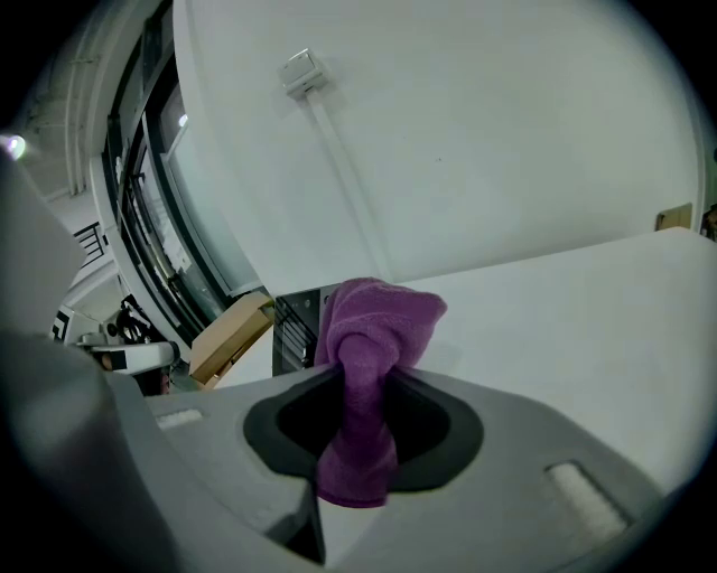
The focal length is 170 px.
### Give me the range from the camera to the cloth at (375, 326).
9.7 cm

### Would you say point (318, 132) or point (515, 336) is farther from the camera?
Point (318, 132)

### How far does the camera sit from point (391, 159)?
28.2 cm

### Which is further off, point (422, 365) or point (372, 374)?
Point (422, 365)

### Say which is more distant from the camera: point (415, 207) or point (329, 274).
Point (329, 274)

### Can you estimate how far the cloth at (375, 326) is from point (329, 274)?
35.4 cm

